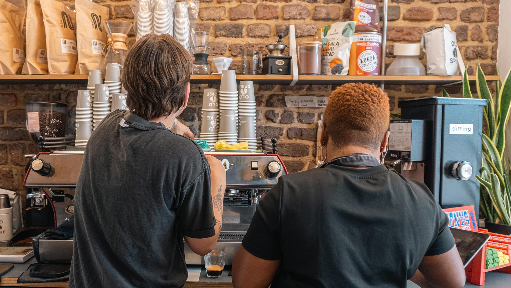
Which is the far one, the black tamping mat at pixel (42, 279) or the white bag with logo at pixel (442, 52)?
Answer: white bag with logo
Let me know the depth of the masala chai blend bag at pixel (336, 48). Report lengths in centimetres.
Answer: 173.8
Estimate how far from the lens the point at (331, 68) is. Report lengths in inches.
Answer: 69.0
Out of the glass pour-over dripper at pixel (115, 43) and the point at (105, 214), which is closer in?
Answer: point at (105, 214)
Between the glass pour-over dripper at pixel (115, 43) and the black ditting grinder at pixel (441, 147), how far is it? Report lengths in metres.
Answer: 1.266
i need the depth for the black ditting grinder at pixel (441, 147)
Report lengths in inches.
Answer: 62.0
